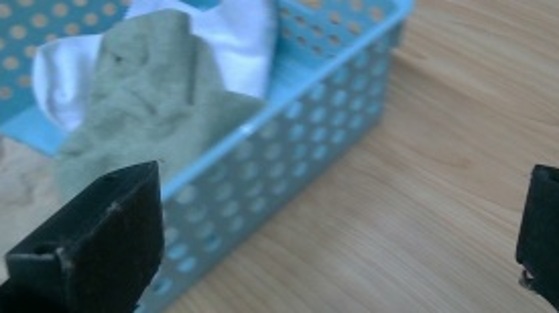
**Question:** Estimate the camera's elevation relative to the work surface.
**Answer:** 21.3 cm.

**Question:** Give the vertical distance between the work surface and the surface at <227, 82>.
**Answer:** 2.1 cm.

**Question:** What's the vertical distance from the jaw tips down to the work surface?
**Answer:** 11.8 cm.

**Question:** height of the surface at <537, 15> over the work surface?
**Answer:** 0.0 cm.

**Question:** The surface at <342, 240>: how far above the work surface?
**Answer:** 0.0 cm.

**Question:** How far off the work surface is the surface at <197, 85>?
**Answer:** 3.1 cm.

